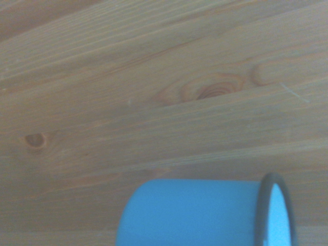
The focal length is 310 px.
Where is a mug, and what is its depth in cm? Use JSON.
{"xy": [194, 212], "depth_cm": 15.4}
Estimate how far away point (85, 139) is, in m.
0.28
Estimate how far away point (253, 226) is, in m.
0.14
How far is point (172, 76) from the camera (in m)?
0.25
